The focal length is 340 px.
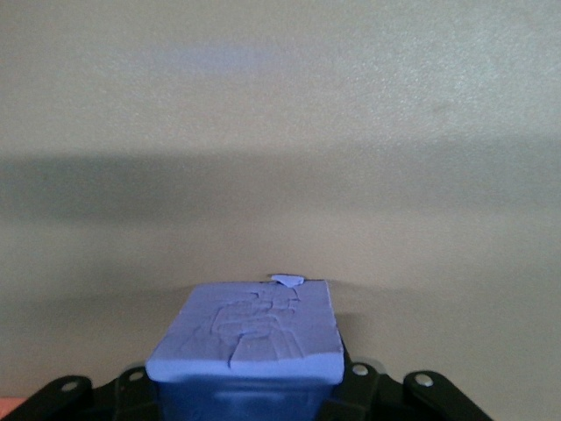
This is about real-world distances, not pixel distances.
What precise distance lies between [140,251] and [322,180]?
3.48 inches

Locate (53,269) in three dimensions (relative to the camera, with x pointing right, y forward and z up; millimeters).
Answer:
(-108, 159, -27)

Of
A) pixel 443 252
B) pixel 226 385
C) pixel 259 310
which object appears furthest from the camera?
pixel 443 252

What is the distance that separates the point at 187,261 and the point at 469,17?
0.154 meters

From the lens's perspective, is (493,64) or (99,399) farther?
(493,64)

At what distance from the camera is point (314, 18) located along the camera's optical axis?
132 millimetres

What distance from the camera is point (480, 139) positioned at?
0.464 feet

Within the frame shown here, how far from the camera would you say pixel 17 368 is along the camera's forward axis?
0.568 feet

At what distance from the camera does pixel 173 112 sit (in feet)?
0.464

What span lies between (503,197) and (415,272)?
0.164ft

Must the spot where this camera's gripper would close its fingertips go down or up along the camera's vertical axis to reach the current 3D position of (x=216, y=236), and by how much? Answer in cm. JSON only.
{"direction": "up", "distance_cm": 4.9}

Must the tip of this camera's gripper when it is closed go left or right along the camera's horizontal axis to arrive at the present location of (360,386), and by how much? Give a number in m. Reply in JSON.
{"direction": "right", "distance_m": 0.035}

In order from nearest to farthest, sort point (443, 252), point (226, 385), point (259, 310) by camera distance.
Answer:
point (226, 385) → point (259, 310) → point (443, 252)

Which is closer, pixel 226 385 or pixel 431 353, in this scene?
pixel 226 385

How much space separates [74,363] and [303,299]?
0.415 feet

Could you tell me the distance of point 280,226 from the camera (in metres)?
0.151

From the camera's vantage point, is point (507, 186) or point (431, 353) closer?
point (507, 186)

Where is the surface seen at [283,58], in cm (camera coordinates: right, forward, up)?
(0.0, 13.5, 6.2)

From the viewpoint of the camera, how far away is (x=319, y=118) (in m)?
0.141

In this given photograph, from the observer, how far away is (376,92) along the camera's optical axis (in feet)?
0.452

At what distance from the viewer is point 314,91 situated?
13.8 cm

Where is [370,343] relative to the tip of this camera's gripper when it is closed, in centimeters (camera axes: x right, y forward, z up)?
(5.4, 0.2, -0.5)

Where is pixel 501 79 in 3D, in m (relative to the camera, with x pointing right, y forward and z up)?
(0.088, 0.136, 0.053)

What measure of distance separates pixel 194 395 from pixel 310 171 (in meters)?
0.093

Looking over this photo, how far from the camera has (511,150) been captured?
0.142m

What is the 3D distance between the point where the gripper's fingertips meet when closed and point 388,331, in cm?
6.2

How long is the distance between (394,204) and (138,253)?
11.8 cm
